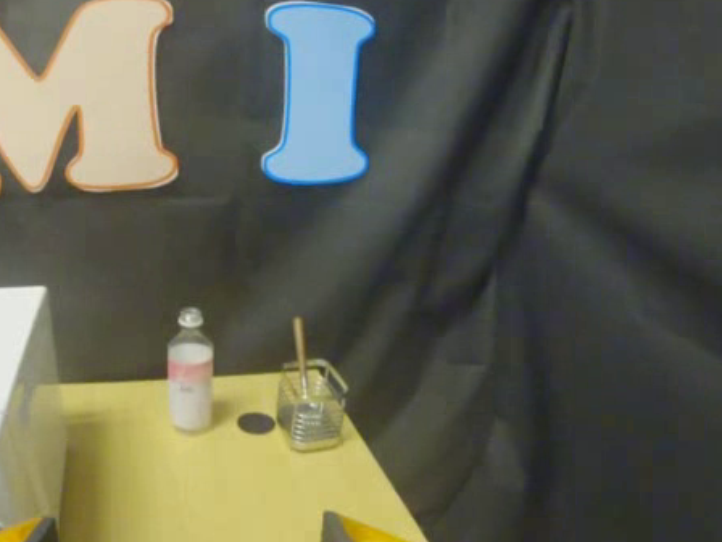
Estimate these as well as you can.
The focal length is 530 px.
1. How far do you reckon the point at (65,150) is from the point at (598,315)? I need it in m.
Roughly 0.803 meters
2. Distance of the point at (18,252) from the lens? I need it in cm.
Roughly 57.7 centimeters
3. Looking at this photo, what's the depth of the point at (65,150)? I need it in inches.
Roughly 22.0 inches
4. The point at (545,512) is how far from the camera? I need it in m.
Roughly 0.824 meters
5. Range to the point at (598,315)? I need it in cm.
Roughly 74.9 centimeters
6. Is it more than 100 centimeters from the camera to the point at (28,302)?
No
